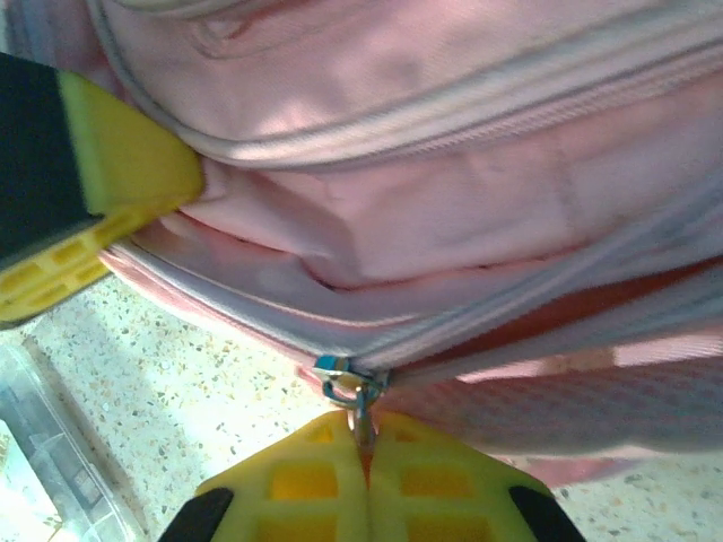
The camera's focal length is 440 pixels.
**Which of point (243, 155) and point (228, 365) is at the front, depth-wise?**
Point (243, 155).

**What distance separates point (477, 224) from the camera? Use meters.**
~0.097 m.

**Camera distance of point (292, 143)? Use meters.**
~0.107 m.

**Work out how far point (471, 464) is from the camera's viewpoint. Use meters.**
~0.069 m.

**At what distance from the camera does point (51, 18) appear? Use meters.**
~0.126 m.

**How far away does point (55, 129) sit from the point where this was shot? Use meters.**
~0.094 m.

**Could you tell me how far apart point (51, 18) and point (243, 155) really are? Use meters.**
~0.074 m.

